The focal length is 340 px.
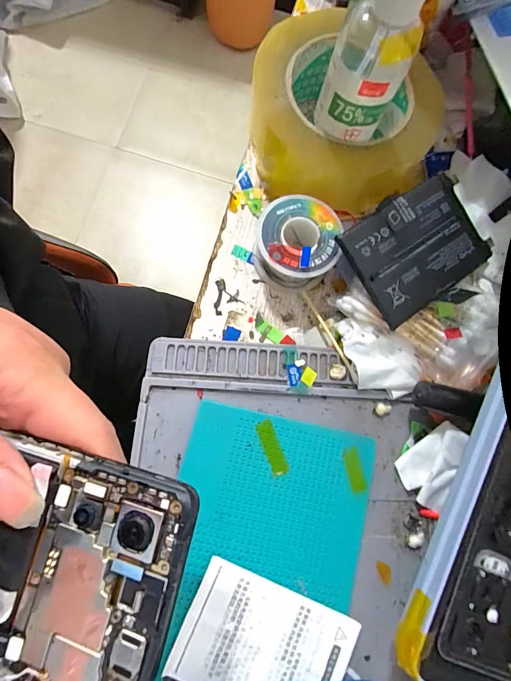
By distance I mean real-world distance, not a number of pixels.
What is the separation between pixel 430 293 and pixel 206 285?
0.143 metres

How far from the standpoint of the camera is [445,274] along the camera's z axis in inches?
8.31

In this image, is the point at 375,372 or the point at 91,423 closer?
the point at 91,423

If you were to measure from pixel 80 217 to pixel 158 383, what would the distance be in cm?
103.7

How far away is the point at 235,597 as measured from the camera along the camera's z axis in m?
0.182

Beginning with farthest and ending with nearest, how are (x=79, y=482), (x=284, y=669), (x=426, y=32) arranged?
(x=426, y=32)
(x=284, y=669)
(x=79, y=482)

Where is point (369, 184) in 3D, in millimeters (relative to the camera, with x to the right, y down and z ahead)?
(74, -100, 218)

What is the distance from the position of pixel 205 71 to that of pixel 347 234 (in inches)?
53.33

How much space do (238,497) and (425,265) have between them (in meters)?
0.180

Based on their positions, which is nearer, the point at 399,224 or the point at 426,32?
the point at 399,224

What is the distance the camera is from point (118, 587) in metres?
0.111

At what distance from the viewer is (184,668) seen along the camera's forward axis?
0.569ft

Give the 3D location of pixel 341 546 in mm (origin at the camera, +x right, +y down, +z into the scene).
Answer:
(50, 119, 195)

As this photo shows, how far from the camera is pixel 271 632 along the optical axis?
0.181m

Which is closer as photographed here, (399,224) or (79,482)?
(79,482)

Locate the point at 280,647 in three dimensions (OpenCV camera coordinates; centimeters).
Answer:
(1.3, 16.4, 18.0)

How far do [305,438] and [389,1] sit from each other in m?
0.217

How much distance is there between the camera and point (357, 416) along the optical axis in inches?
8.45

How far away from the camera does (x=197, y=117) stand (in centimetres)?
111.7

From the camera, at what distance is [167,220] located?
1.073 meters

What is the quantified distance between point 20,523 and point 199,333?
0.134 meters

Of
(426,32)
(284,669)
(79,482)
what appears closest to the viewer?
(79,482)

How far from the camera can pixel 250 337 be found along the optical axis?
225 mm
